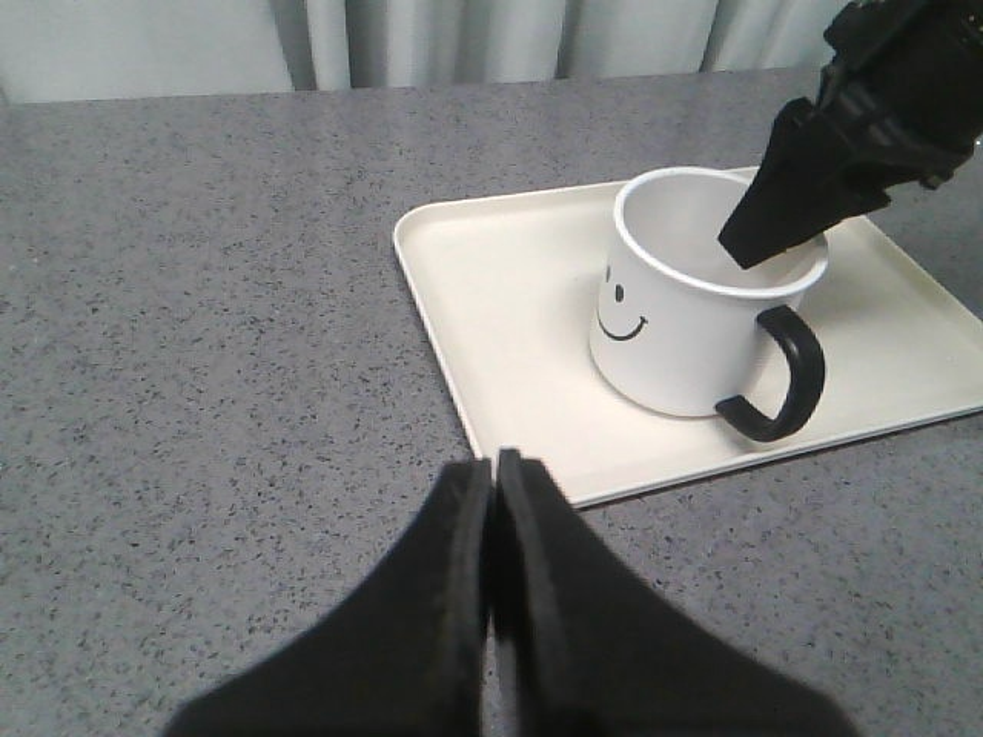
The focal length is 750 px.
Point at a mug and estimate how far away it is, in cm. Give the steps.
Location: (684, 321)
Edges: (602, 278), (800, 317)
Apparent span = sqrt((800 - 602)^2 + (317 - 278)^2) = 202 px
True span ≈ 8.6 cm
Distance from the camera = focal length * true span / apparent span = 750 * 8.6 / 202 = 31.9 cm
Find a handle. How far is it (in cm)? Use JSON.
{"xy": [790, 330], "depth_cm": 29.6}
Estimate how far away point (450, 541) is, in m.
0.09
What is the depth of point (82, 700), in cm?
25.0
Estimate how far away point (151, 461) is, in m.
0.32
